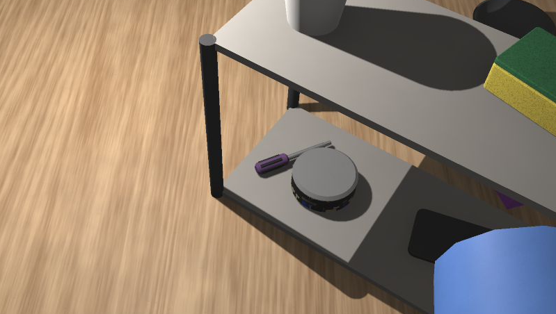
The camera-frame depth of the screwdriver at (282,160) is 794 mm.
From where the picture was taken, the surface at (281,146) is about 829 mm away.
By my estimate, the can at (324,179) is 754 mm from the camera.
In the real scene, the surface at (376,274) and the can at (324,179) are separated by 133 mm, point to point.
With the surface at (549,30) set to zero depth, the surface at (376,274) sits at -257 mm.
